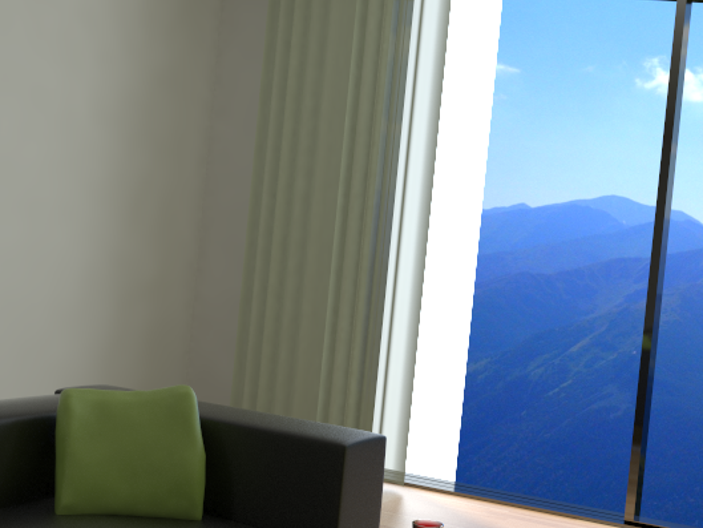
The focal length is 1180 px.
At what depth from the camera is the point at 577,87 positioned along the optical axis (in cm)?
1123

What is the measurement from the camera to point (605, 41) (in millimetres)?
11194

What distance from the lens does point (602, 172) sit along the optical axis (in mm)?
11207

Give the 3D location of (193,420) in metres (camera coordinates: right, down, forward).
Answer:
(-0.43, 0.43, 3.26)

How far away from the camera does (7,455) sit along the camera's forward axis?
3147 mm

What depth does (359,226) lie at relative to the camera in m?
5.68

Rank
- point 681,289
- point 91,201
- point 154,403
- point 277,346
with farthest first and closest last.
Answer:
point 681,289 > point 277,346 > point 91,201 > point 154,403

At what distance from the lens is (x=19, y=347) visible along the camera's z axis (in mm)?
5232

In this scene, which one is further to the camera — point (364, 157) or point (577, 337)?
point (577, 337)

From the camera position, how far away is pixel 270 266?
231 inches

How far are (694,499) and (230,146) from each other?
6.77m

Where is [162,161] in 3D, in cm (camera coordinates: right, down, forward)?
(-93, -51, 594)

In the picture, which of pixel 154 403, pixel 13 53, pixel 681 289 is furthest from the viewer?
pixel 681 289

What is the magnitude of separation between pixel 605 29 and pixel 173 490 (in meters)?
8.99

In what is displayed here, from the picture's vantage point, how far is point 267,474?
128 inches

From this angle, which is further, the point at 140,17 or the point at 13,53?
the point at 140,17

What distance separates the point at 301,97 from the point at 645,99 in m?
6.13

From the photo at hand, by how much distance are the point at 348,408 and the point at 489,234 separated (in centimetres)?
584

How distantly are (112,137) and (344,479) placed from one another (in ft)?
9.61

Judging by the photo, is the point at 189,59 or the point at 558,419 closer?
the point at 189,59

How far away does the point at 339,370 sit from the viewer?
5.68 m

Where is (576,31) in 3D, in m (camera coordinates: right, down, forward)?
(2.16, -2.24, 11.22)

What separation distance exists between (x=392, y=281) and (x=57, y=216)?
5.04 ft
